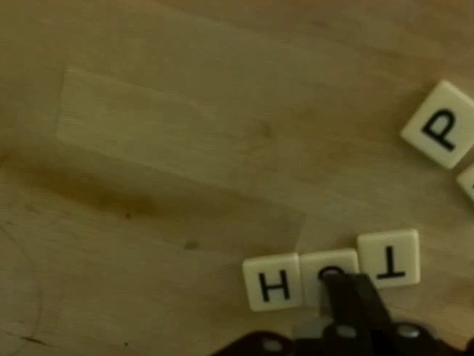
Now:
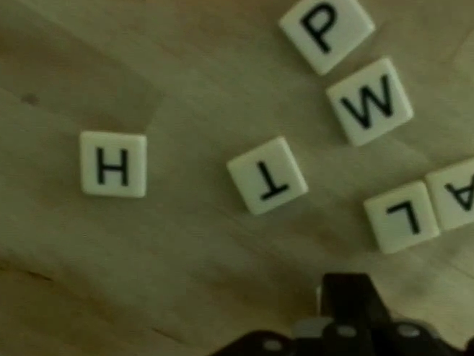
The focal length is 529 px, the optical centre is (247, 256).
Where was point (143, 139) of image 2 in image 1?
[296, 257]
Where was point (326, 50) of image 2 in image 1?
[450, 148]
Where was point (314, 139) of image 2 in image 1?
[451, 221]
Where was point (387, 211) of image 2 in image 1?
out of view
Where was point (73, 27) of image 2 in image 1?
[218, 182]
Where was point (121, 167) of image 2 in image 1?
[282, 285]
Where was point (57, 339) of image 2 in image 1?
out of view
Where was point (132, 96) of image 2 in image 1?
[278, 223]
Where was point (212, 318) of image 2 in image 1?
out of view
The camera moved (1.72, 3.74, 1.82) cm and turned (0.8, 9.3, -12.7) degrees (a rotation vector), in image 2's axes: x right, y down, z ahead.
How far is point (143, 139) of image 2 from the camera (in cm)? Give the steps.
Match in image 1: (296, 257)
Lens distortion: small
With the camera's turn undone = (296, 257) rotated by (-0.8, -9.3, 12.7) degrees = (208, 266)
Parallax in y = 266 − 139 = 127 px
Pixels from centre = 266 − 256 = 10 px
Depth = (focal length × move down − pixels from centre × move ahead) ÷ parallax = (529 × 3.74 − 10 × 1.82) ÷ 127 = (1978.46 − 18.2) ÷ 127 = 1960.26 ÷ 127 = 15.4 cm
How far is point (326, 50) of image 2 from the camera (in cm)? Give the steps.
Match in image 1: (450, 148)
Lens distortion: small
With the camera's turn undone = (450, 148) rotated by (-0.8, -9.3, 12.7) degrees = (373, 196)
Parallax in y = 196 − 50 = 146 px
Pixels from centre = 196 − 256 = -60 px
Depth = (focal length × move down − pixels from centre × move ahead) ÷ parallax = (529 × 3.74 − (-60) × 1.82) ÷ 146 = (1978.46 − (-109.2)) ÷ 146 = 2087.66 ÷ 146 = 14.3 cm
